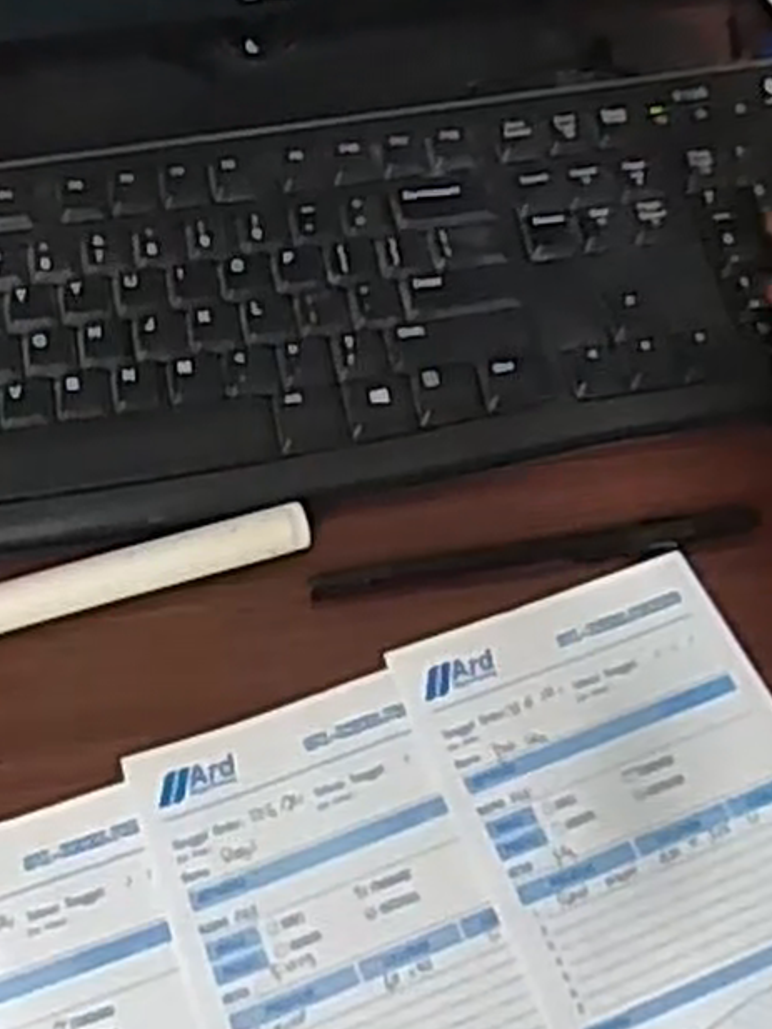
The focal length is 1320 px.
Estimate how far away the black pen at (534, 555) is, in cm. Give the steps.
Edge pixels: (308, 594), (760, 521)
True size across the line of sight ≈ 14.9 cm
Apparent size = √((760 − 308)² + (594 − 521)²) = 458 px
Distance from the camera = focal length × true size / apparent size = 1320 × 14.9 / 458 = 42.9 cm
